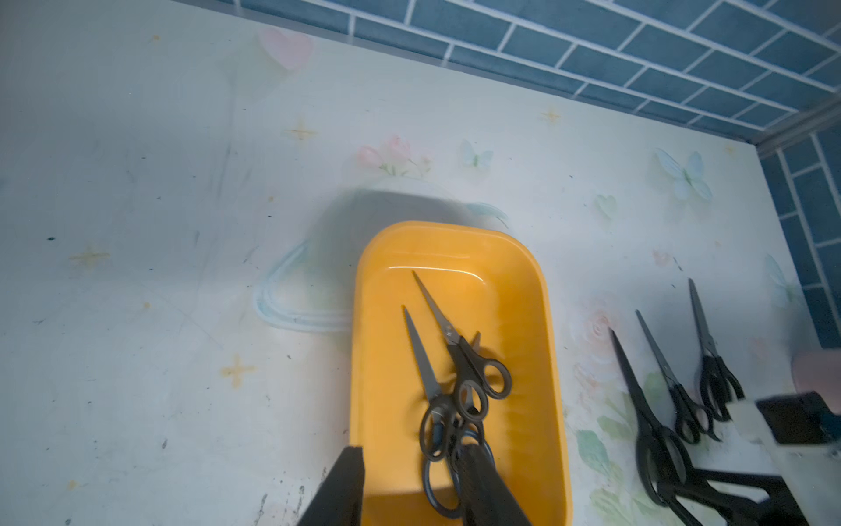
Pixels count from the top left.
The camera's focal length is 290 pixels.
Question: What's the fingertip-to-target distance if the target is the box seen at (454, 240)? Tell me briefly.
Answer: The box seen at (454, 240) lies roughly 182 millimetres from the fingertips.

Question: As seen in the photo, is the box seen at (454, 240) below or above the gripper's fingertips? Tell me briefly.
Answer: In the photo, the box seen at (454, 240) is above the gripper's fingertips.

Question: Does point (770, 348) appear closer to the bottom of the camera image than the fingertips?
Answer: No.

